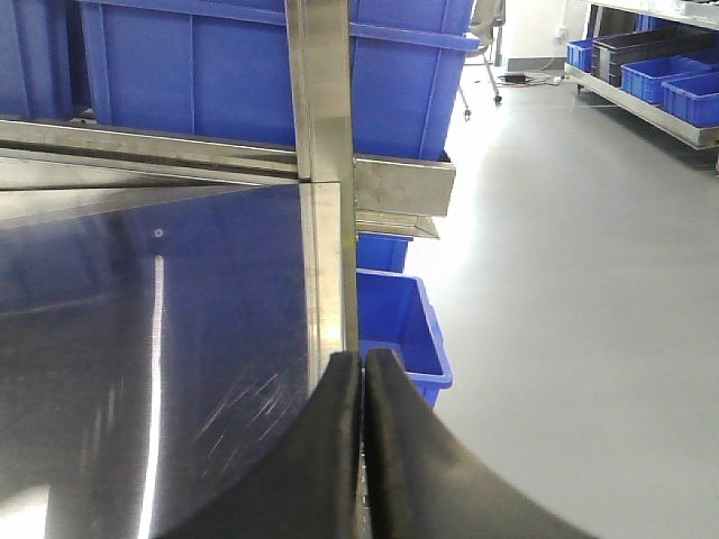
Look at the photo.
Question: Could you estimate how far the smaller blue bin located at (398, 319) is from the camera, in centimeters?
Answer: 124.7

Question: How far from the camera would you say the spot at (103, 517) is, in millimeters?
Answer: 260

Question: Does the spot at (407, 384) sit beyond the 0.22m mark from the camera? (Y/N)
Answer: N.

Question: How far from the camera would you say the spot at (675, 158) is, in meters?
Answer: 2.974

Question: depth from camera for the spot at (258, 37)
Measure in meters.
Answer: 0.647

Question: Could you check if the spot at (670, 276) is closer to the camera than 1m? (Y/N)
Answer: N.

